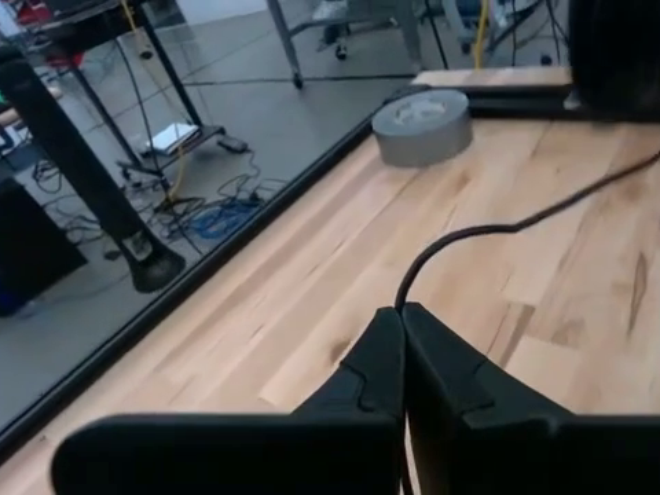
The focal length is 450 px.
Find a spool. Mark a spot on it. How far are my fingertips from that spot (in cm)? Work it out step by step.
Where the fingertips would meet: pixel (395, 329), depth ~ 11.0 cm
Spool: pixel (422, 124), depth ~ 58.8 cm
Ahead = object depth - fingertip depth = 58.8 - 11.0 = 47.8 cm
Right of the fingertips ~ 8.1 cm
Down from the fingertips ~ -18.7 cm
Total distance = sqrt(ahead**2 + right**2 + down**2) = sqrt(47.8**2 + 8.1**2 + (-18.7)**2) = 52.0 cm
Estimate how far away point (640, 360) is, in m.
0.314
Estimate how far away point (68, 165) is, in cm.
159.4
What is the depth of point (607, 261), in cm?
39.0
